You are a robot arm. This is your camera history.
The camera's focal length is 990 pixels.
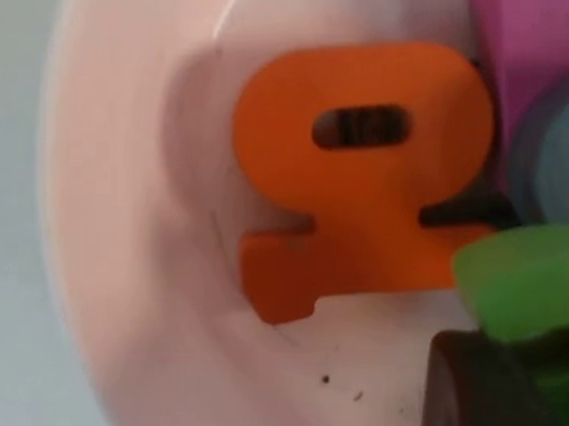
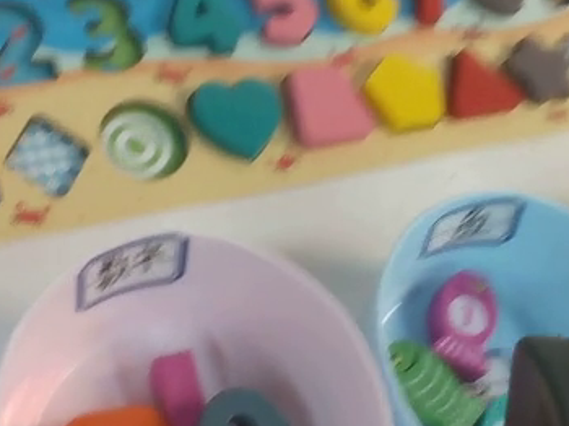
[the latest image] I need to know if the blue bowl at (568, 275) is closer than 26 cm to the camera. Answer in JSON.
{"result": false}
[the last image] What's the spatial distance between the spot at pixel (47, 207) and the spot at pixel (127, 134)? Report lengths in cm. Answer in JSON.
{"result_cm": 4.5}
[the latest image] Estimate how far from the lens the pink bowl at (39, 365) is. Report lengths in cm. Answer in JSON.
{"result_cm": 30.2}
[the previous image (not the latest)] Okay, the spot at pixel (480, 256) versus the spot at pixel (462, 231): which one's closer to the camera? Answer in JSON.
{"result": "spot at pixel (480, 256)"}
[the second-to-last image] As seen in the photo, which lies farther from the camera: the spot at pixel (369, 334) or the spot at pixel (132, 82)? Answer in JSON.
{"result": "spot at pixel (369, 334)"}
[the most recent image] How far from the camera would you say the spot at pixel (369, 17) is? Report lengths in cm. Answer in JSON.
{"result_cm": 43.0}
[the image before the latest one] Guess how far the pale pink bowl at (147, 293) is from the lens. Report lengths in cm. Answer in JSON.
{"result_cm": 13.2}
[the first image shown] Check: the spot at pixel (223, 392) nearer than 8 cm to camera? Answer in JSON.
{"result": false}
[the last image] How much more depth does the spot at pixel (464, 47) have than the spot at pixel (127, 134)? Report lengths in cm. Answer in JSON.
{"result_cm": 8.4}
